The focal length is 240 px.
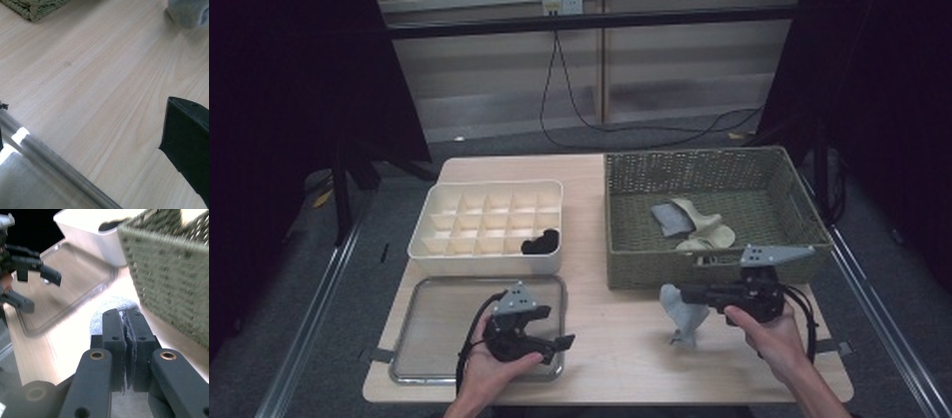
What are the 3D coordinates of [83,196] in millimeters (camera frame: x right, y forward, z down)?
(-13, 140, 53)

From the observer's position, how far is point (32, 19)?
0.198 meters

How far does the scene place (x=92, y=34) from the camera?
221mm

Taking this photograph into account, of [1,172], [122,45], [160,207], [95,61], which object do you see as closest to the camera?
[1,172]

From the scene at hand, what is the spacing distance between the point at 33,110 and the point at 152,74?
112mm

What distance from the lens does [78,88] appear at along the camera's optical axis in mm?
182

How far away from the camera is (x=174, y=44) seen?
253 millimetres

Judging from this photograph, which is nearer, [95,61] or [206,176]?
[206,176]

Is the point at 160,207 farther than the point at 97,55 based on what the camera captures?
No

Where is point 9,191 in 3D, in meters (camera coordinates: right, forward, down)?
(-0.052, 0.126, 0.049)

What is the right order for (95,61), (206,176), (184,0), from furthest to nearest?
(184,0) → (95,61) → (206,176)

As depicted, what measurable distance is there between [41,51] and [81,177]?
4.16 inches

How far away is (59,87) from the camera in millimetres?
177

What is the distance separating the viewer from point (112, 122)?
6.95 inches

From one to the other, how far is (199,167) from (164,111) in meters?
0.115

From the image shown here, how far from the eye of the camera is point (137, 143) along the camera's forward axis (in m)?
0.174

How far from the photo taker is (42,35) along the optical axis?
0.655 feet

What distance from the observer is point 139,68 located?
0.711 ft

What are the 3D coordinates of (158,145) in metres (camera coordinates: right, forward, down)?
(0.037, 0.180, 0.029)

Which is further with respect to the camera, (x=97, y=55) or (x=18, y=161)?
(x=97, y=55)

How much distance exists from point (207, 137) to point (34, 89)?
0.121 metres

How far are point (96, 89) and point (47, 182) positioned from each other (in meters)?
0.081

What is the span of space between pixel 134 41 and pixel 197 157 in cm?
16.8
